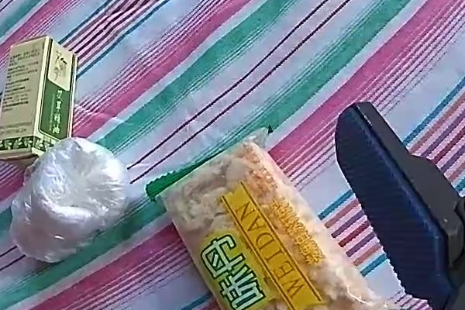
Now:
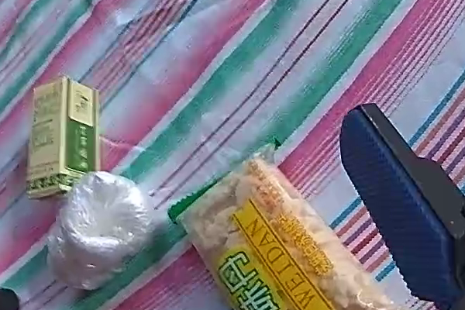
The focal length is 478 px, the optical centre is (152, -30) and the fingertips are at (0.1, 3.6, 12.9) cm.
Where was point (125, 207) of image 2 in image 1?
[101, 179]
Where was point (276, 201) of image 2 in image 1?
[269, 187]
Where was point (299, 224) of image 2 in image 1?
[292, 211]
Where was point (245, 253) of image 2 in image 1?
[232, 236]
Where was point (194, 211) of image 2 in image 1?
[177, 190]
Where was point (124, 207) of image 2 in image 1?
[100, 178]
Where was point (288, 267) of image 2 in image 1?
[278, 254]
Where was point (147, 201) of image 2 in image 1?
[124, 174]
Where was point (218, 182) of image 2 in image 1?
[205, 162]
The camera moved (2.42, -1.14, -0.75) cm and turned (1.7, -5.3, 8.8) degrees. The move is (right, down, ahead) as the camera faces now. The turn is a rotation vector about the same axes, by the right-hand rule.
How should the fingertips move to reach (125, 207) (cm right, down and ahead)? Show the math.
Match in image 1: (101, 179)
Lens distortion: noticeable, but triangulation still works here
Corrected for the turn = (101, 179) rotated by (-1.7, 5.3, -8.8) degrees = (179, 198)
Parallax in x = 179 − 125 = 54 px
Pixels from centre = 179 − 152 = 27 px
Depth = (focal length × move right − pixels from centre × move ahead) / parallax = (478 × 2.42 − 27 × (-0.75)) / 54 = (1156.76 − (-20.25)) / 54 = 1177.01 / 54 = 21.8 cm
Right of the camera ≈ -1.4 cm
Down from the camera ≈ 11.8 cm
From the fingertips = (right, down, depth) − fingertips = (-1.4, 11.8, 21.8) − (0.1, 3.6, 12.9) = (-1.5, 8.2, 8.9) cm
If I closed now, would that point be between the fingertips? no
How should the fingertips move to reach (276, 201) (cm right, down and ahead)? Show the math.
Match in image 1: (269, 187)
Lens distortion: noticeable, but triangulation still works here
Corrected for the turn = (269, 187) rotated by (-1.7, 5.3, -8.8) degrees = (354, 186)
Parallax in x = 354 − 276 = 78 px
Pixels from centre = 354 − 152 = 202 px
Depth = (focal length × move right − pixels from centre × move ahead) / parallax = (478 × 2.42 − 202 × (-0.75)) / 78 = (1156.76 − (-151.5)) / 78 = 1308.26 / 78 = 16.8 cm
Right of the camera ≈ 4.9 cm
Down from the camera ≈ 9.1 cm
From the fingertips = (right, down, depth) − fingertips = (4.9, 9.1, 16.8) − (0.1, 3.6, 12.9) = (4.8, 5.5, 3.9) cm
If I closed now, would that point be between the fingertips? no
